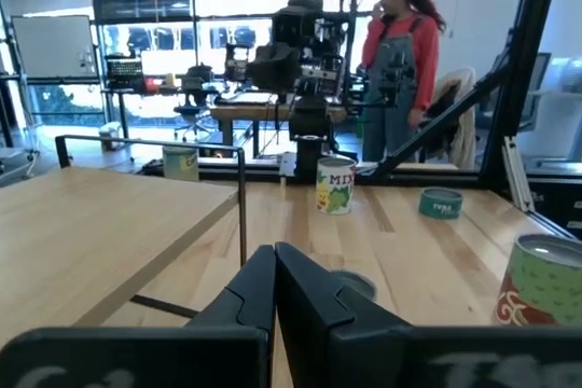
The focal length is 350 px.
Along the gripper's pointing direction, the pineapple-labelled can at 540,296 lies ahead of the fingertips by sixteen centimetres.
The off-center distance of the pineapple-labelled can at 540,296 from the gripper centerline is twenty-five centimetres right.
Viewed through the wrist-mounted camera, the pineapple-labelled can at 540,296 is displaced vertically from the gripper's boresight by thirteen centimetres down.
